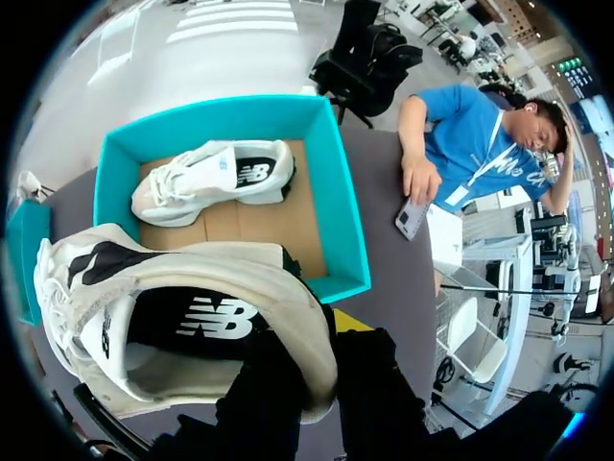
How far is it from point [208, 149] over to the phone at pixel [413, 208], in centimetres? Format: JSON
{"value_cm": 46.0}
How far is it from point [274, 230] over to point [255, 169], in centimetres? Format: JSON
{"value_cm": 11.5}
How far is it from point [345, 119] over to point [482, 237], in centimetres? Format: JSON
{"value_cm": 189.0}
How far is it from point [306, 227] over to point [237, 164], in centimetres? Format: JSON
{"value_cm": 17.0}
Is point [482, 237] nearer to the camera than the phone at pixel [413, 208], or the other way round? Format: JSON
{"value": "phone at pixel [413, 208]"}
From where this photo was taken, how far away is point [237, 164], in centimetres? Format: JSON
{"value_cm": 30.1}
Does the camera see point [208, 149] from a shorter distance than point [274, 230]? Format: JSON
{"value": true}
